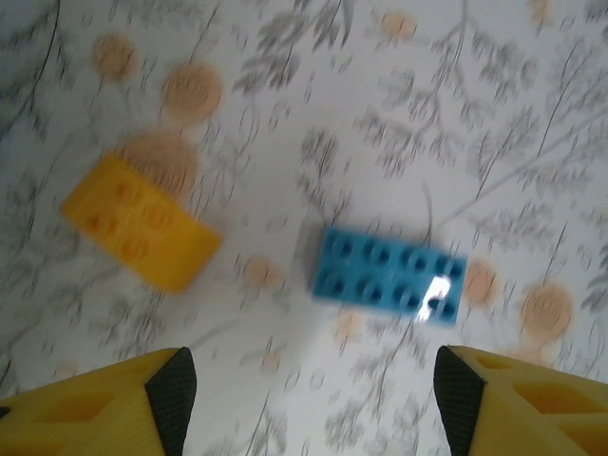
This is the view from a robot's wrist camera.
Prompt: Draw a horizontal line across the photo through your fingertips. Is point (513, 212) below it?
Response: no

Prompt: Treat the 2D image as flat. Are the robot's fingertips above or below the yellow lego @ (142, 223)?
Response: below

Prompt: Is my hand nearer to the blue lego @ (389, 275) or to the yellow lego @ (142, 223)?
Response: the blue lego

